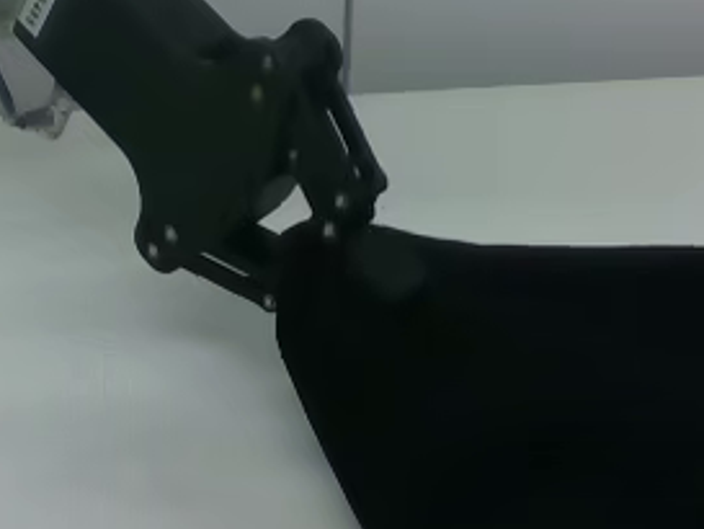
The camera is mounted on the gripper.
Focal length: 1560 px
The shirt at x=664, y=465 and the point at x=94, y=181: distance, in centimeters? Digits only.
28.2
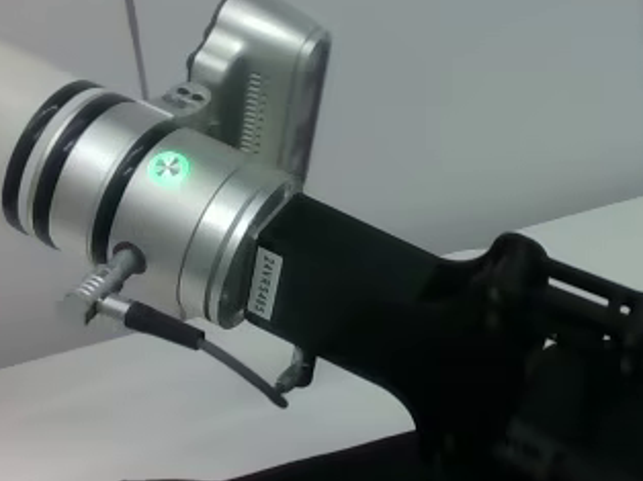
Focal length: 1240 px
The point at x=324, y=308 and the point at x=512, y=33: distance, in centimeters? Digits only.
50.5
